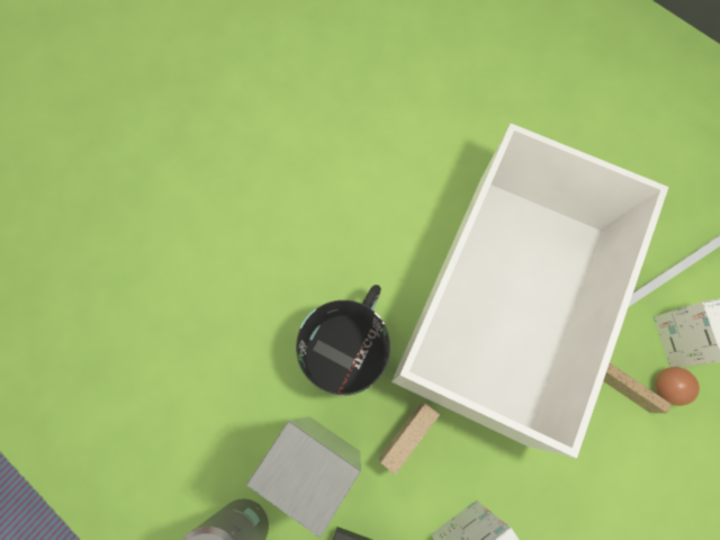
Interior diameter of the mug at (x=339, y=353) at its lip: 0.086 metres
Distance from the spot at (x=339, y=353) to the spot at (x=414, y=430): 0.116 metres
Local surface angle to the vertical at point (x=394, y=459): 89°
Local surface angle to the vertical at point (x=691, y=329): 0°
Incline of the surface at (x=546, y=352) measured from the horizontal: 0°
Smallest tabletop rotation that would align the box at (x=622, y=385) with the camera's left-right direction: 36°
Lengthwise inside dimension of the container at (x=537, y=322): 0.251 metres
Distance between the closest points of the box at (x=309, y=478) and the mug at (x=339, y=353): 0.030 metres
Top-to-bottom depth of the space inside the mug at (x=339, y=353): 0.078 metres
